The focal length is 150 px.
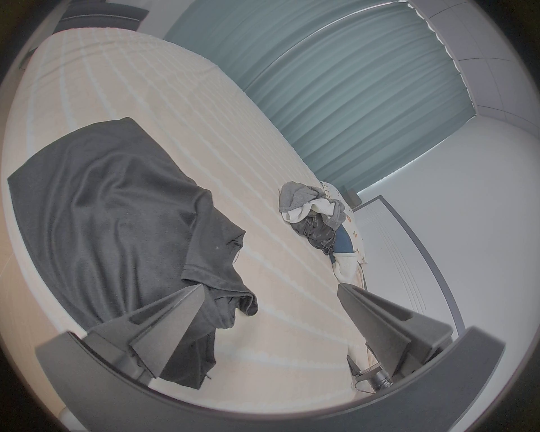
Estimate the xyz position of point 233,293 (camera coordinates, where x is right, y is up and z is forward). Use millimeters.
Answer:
(-39, -84, 146)

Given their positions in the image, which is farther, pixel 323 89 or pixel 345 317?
pixel 323 89

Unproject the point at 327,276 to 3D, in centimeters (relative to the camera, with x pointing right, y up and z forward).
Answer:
(19.5, -20.2, 44.7)

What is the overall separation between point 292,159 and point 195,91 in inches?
27.48

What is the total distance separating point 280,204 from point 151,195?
1.075 ft

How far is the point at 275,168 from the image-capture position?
0.56 metres

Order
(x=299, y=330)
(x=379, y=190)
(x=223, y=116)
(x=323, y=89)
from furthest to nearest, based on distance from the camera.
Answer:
(x=379, y=190), (x=323, y=89), (x=223, y=116), (x=299, y=330)

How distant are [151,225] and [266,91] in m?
1.70

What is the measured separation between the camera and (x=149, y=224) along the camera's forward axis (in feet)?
0.42

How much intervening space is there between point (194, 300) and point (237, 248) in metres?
0.14

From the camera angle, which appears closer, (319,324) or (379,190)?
(319,324)

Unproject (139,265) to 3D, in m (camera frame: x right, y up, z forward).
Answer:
(-0.124, -0.047, 0.108)

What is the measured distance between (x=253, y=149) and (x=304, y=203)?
0.26 m

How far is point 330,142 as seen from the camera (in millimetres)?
1384

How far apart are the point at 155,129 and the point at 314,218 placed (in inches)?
16.88

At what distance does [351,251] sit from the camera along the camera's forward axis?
0.50m

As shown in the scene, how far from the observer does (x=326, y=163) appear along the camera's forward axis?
152.3 cm

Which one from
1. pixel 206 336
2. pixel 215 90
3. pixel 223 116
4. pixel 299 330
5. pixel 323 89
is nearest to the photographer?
pixel 206 336

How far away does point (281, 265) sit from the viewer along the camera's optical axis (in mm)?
297

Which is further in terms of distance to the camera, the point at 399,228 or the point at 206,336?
the point at 399,228

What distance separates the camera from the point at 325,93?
111.5cm

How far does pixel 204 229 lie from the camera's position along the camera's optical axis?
178mm

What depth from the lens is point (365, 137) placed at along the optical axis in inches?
49.09
